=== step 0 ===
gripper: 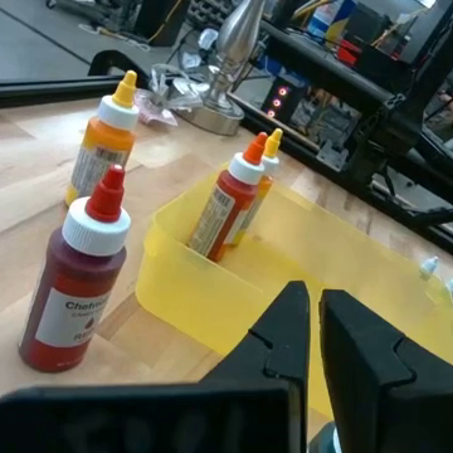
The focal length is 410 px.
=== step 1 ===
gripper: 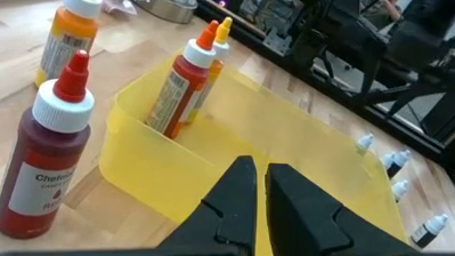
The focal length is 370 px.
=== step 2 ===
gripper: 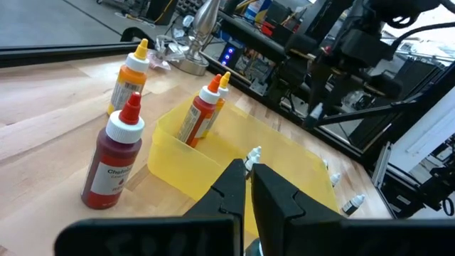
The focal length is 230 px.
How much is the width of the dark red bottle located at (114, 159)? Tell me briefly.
The dark red bottle located at (114, 159): about 3.4cm.
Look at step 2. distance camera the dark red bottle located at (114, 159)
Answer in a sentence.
I'd estimate 19.3cm.
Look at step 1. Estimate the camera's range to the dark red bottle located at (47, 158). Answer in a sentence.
It's about 19.3cm away.
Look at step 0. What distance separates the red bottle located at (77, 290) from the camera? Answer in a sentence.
That's 19.5cm.
